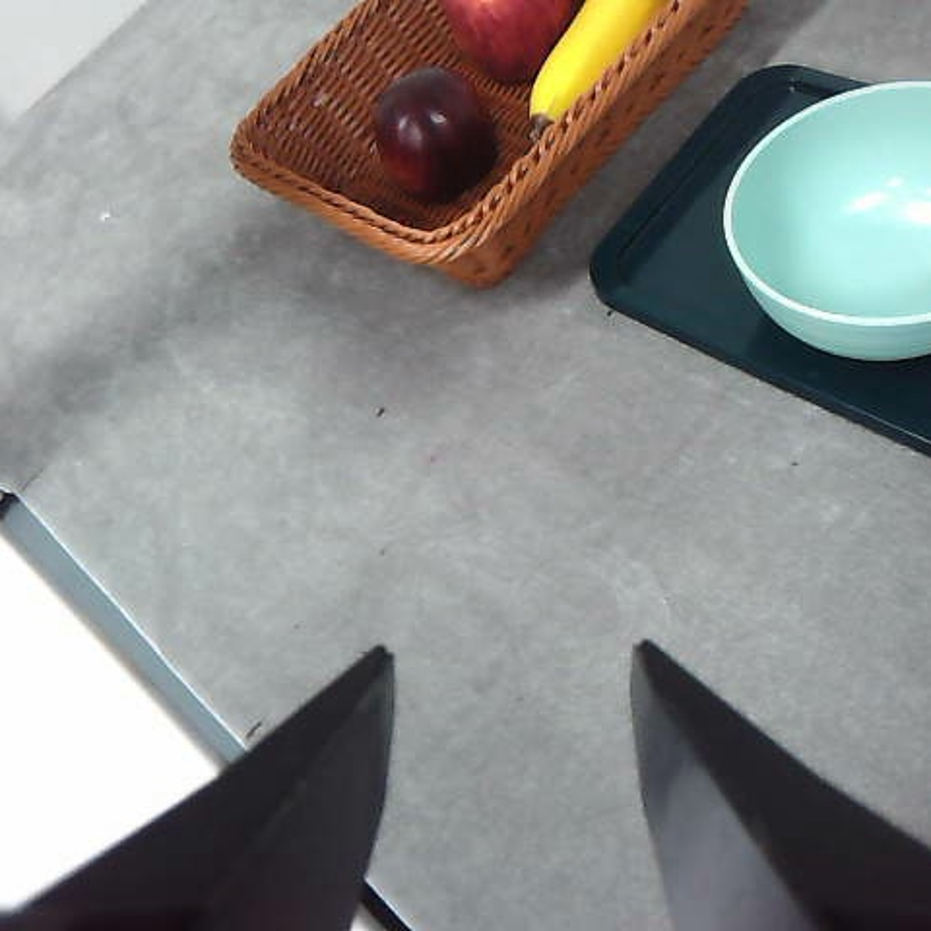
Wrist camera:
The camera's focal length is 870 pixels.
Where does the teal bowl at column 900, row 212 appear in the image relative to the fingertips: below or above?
above

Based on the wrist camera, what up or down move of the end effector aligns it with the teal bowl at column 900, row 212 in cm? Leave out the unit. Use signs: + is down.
-3.6

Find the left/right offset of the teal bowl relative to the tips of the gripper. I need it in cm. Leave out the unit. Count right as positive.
17.0

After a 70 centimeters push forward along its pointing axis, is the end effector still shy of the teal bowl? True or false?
false

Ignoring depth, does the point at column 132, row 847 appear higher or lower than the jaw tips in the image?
lower

